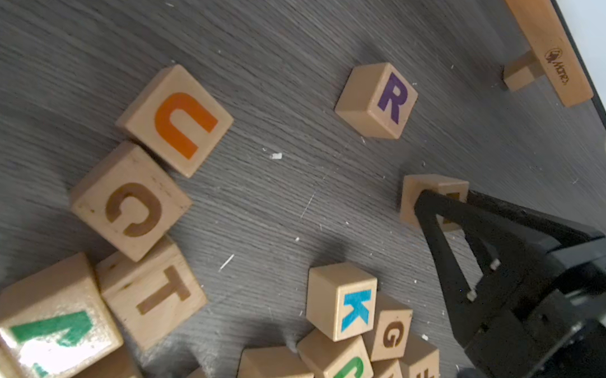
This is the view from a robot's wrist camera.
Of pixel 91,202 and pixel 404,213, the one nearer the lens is pixel 91,202.
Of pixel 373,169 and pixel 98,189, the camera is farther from pixel 373,169.
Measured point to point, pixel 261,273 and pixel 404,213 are 0.107 m apart.
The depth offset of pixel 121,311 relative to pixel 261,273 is -0.066 m.
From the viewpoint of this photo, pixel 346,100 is 0.209 m away.
